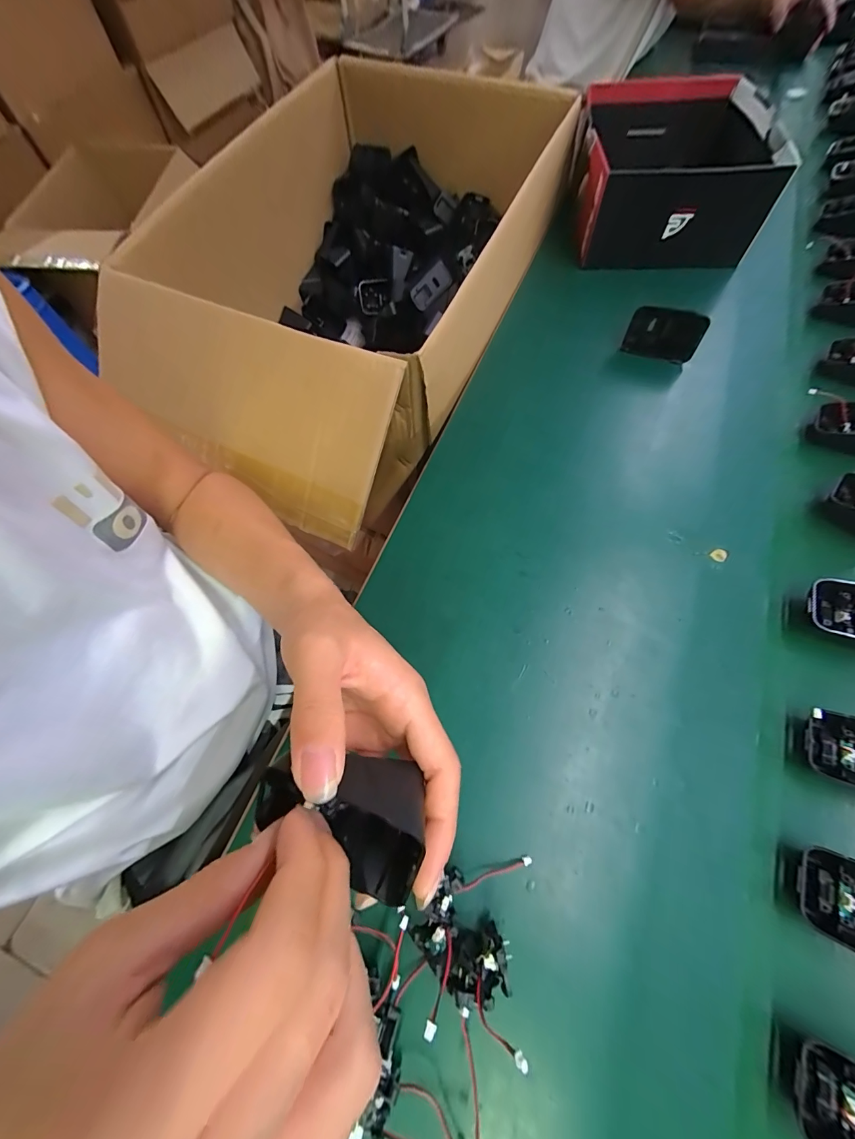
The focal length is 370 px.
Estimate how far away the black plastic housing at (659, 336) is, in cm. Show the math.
Endpoints: (628, 325), (701, 340)
True size ≈ 7.8 cm
Size in the image = √((701 - 628)² + (340 - 325)²) = 75 px
Depth = focal length · true size / size in the image = 370 · 7.8 / 75 = 38.5 cm
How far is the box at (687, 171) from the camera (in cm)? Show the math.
Endpoints: (584, 164), (800, 164)
True size ≈ 26.8 cm
Size in the image = 800 - 584 = 216 px
Depth = focal length · true size / size in the image = 370 · 26.8 / 216 = 45.9 cm
